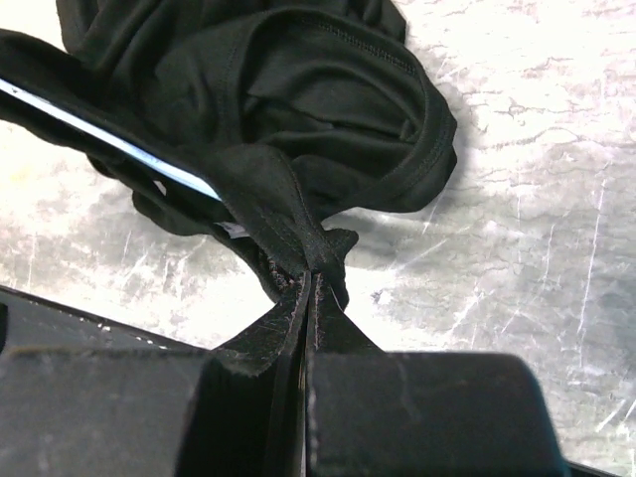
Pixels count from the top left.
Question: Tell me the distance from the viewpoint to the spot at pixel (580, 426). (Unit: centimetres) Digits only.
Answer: 23.0

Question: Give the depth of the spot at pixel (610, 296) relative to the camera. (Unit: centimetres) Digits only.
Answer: 22.0

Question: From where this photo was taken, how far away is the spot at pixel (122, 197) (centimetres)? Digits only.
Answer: 31.3

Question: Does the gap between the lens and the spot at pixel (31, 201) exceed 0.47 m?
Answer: No.

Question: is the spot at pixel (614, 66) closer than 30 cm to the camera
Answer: Yes.

